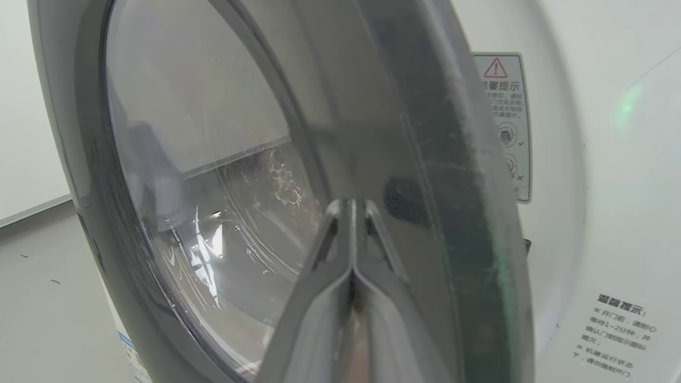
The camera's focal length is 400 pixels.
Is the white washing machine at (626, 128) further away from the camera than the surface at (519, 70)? no
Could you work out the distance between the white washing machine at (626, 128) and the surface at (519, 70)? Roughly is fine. About 2 inches, straight-line.
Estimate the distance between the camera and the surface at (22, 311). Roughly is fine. About 29 inches.
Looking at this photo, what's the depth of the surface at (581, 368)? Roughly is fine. I'd estimate 8 inches.
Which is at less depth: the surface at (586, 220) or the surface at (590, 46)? The surface at (590, 46), it seems.
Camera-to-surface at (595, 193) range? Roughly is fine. The camera is 6 inches from the surface at (595, 193).
